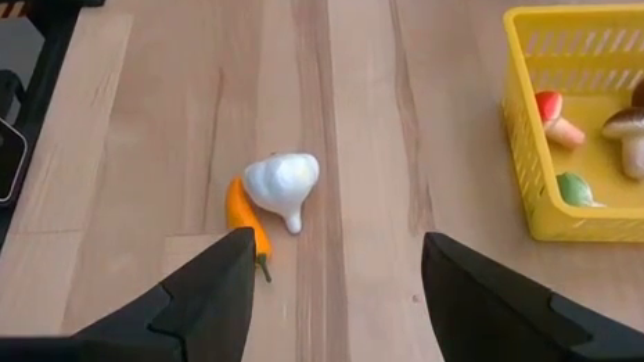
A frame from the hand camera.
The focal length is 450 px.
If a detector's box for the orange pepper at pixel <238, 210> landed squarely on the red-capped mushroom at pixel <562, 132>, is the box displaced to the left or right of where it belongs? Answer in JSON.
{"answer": "right"}
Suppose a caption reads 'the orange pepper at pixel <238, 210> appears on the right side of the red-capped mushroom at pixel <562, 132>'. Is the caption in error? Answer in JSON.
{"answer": "yes"}
